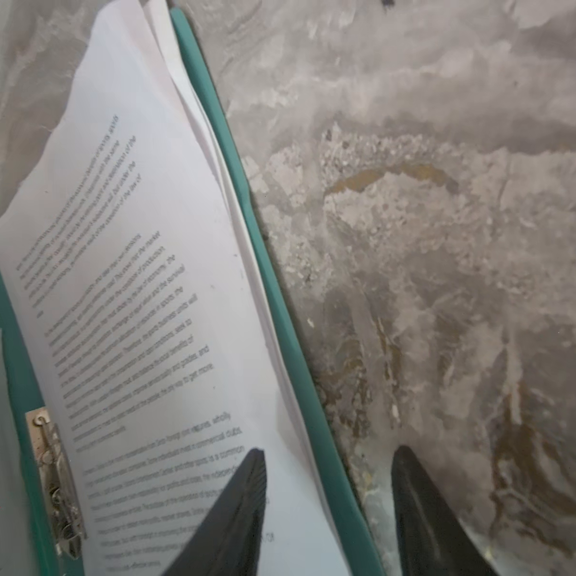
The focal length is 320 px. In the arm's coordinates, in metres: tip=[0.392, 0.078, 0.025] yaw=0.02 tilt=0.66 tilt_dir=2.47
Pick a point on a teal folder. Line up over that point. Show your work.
Teal folder: at (26, 399)
Going straight down, the gripper lands at: (345, 444)
Offset right in the picture ≈ -0.250 m
Offset up in the picture ≈ -0.035 m (measured parallel to the ground, though from here the point appears above the landing spot)
Picture right, in the arm's axes = (cos(yaw), sin(yaw)) = (cos(0.02), sin(0.02)) = (1.000, 0.020)
Picture up, in the arm's axes = (-sin(yaw), cos(yaw)) = (-0.020, 1.000)
Move = offset right · picture right + offset up · picture up = -0.250 · (1.000, 0.020) + (-0.035) · (-0.020, 1.000) = (-0.249, -0.040) m
New position = tip + move = (0.392, 0.078) + (-0.249, -0.040) = (0.143, 0.038) m
Distance to move = √((-0.249)² + (-0.040)²) = 0.252 m
Lined up before moving (within 0.02 m)? 0.252 ≥ 0.02, so no
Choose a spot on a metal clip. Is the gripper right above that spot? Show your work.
Metal clip: at (61, 502)
Going straight down, the gripper lands at: (345, 444)
Offset right in the picture ≈ -0.205 m
Offset up in the picture ≈ -0.091 m
Picture right, in the arm's axes = (cos(yaw), sin(yaw)) = (cos(0.02), sin(0.02)) = (1.000, 0.020)
Picture up, in the arm's axes = (-sin(yaw), cos(yaw)) = (-0.020, 1.000)
Move = offset right · picture right + offset up · picture up = -0.205 · (1.000, 0.020) + (-0.091) · (-0.020, 1.000) = (-0.203, -0.095) m
New position = tip + move = (0.392, 0.078) + (-0.203, -0.095) = (0.189, -0.017) m
Distance to move = √((-0.203)² + (-0.095)²) = 0.224 m
Lined up (within 0.02 m)? 0.224 ≥ 0.02, so no
